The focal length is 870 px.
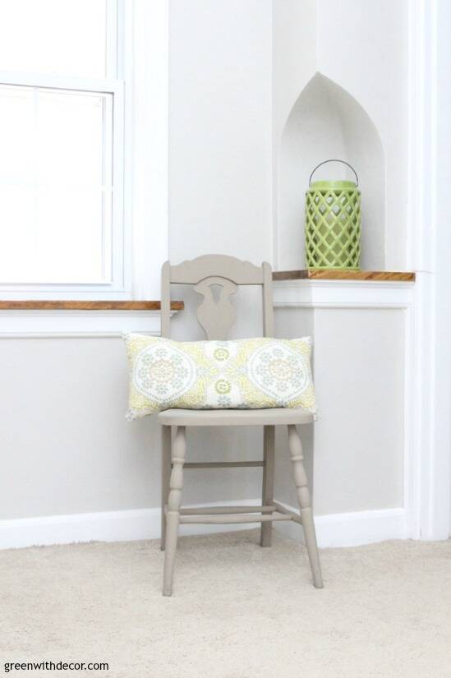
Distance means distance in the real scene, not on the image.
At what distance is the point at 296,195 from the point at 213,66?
22.7 inches

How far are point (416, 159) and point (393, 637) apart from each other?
1749 mm

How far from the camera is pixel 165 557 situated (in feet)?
8.30

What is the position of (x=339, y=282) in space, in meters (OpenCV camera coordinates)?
(0.40, -0.20, 3.06)

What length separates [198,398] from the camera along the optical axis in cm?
268

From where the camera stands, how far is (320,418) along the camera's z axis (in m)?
3.08

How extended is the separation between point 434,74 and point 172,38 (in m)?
0.96

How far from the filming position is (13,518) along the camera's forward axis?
3.00 m

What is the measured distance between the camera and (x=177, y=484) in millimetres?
2559

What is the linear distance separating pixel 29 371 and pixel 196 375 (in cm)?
67

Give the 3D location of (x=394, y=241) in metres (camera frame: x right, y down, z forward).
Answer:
(0.63, -0.36, 3.21)

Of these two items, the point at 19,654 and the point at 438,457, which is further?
the point at 438,457

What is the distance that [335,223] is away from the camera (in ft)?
10.4

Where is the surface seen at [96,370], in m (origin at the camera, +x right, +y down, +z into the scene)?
(-0.46, 0.11, 3.09)

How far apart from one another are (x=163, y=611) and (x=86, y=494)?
812 mm

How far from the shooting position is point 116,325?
310 centimetres

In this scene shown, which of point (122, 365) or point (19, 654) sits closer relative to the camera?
point (19, 654)

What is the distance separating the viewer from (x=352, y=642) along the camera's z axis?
7.07ft

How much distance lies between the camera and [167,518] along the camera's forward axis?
256 centimetres

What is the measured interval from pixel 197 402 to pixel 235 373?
0.15 m

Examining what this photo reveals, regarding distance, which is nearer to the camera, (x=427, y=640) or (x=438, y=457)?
(x=427, y=640)
